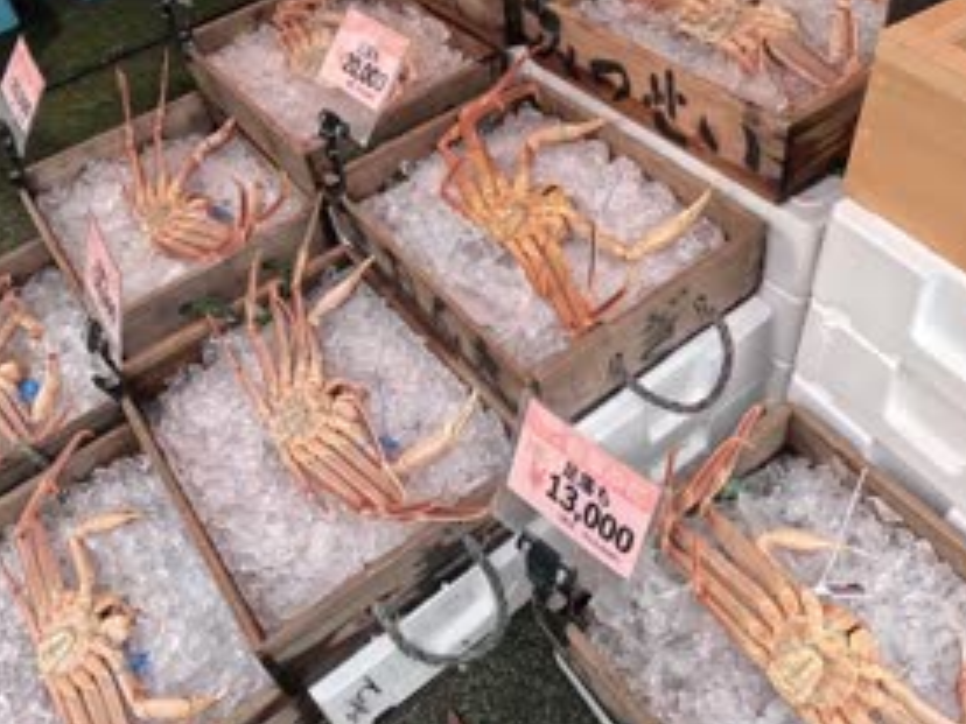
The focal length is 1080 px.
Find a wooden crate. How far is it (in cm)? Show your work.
Location: (362, 589)
Endpoints: (208, 323), (372, 634)
Apparent span = sqrt((372 - 208)^2 + (634 - 323)^2) = 352 px
Actual span: about 48.3 cm
Distance from the camera = focal length * actual span / apparent span = 1080 * 48.3 / 352 = 148.2 cm
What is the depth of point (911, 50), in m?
1.286
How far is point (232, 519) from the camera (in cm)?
169.2
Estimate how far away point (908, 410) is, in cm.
158.7
